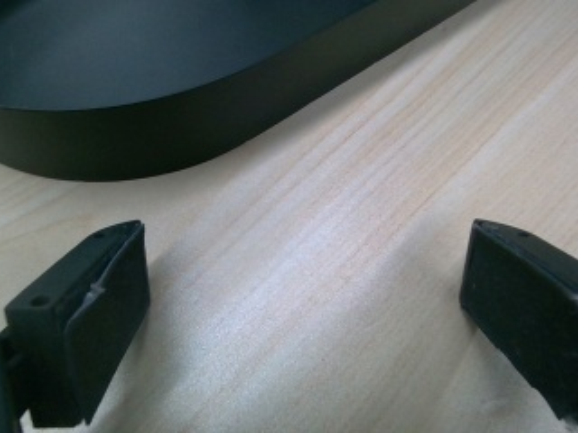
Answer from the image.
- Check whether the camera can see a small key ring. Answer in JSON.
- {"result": false}
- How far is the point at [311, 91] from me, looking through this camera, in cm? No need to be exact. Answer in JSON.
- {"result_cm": 13}
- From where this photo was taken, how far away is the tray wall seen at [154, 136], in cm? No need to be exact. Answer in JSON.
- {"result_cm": 11}
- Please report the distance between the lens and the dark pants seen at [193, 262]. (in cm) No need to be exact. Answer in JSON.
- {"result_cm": null}
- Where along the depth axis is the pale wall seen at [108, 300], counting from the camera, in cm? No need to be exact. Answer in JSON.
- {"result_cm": null}
